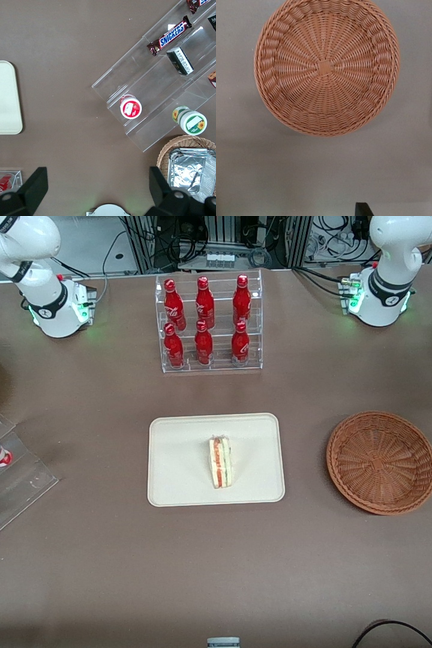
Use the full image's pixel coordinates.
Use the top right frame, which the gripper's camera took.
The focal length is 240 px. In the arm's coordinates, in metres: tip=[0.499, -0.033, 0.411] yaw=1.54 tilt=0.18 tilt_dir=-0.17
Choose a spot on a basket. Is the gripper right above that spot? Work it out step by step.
Basket: at (326, 60)
Spot straight below the gripper: (302, 93)
Gap right in the image: about 0.053 m
Gap up in the image: about 0.073 m
Image right, in the arm's axes = (cos(yaw), sin(yaw)) = (cos(1.54), sin(1.54)) = (0.031, 1.000)
Image up, in the arm's axes = (-sin(yaw), cos(yaw)) = (-1.000, 0.031)
Move = gap right * image right + gap up * image up = 0.053 * (0.031, 1.000) + 0.073 * (-1.000, 0.031) = (-0.071, 0.055) m
New position = tip + move = (0.499, -0.033) + (-0.071, 0.055) = (0.428, 0.022) m
Length of the move = sqrt((-0.071)^2 + 0.055^2) = 0.090 m
Lined up (within 0.02 m)? 0.090 >= 0.02, so no
